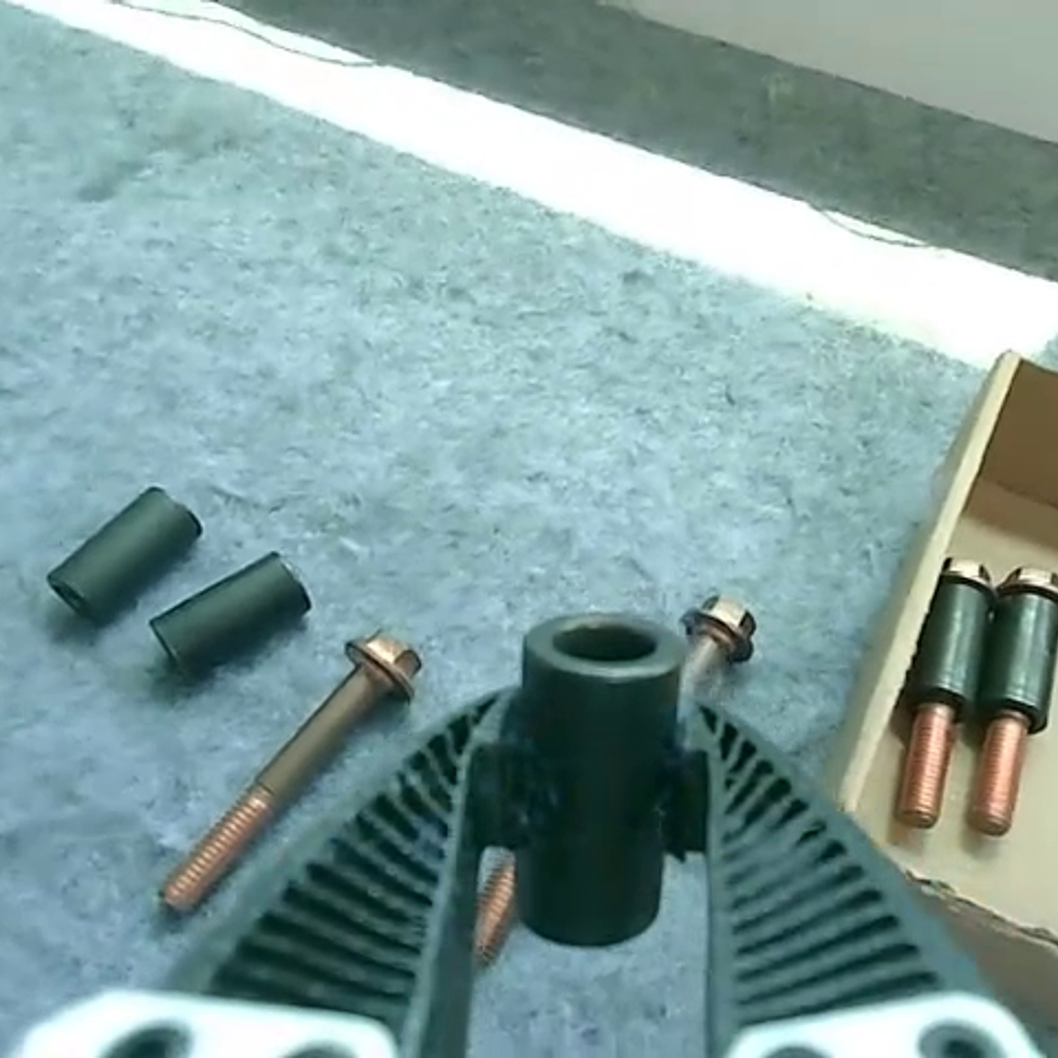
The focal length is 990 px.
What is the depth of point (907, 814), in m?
0.239
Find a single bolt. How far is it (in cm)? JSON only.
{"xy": [296, 761], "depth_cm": 22.9}
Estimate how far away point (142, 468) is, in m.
0.283
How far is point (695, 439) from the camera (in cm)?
31.3
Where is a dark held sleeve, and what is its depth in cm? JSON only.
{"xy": [605, 761], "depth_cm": 10.7}
